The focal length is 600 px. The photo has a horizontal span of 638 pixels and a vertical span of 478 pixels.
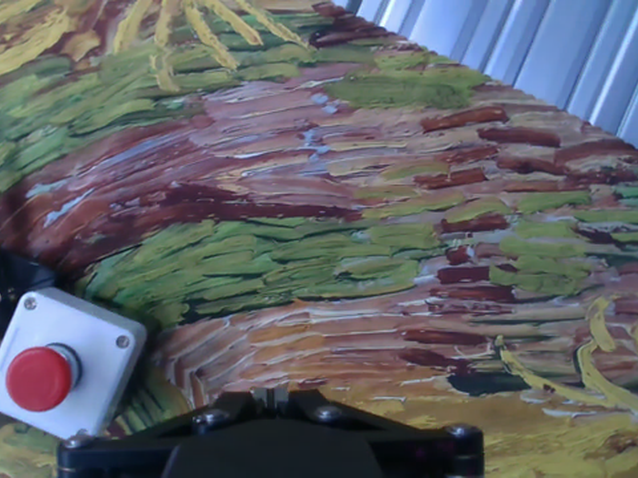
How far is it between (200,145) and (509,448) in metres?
0.298

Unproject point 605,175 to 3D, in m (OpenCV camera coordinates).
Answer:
(0.196, -0.043, 0.426)

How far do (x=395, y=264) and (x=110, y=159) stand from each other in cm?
21.0

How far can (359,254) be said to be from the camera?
0.418 metres

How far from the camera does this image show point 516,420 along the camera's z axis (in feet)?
1.384

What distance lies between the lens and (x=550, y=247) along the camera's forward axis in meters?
0.424

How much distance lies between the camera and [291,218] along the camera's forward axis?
0.416 metres

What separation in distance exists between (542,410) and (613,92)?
8.83 inches

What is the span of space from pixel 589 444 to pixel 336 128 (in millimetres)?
276

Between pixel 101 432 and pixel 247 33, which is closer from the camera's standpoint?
pixel 101 432

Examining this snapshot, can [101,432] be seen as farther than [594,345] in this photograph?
No

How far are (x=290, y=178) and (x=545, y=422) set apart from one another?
24.1 centimetres

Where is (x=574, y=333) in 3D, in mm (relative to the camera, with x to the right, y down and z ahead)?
(174, 65, 424)

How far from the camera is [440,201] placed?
42.1 cm

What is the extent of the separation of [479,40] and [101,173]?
27.7cm

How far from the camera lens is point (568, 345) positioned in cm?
42.4

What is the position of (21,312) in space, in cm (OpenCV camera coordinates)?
(-17.2, 4.3, 33.9)

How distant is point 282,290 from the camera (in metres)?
0.415

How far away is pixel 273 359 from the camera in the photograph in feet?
1.359

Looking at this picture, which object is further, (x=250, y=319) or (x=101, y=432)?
(x=250, y=319)

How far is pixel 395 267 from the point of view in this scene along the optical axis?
419 mm
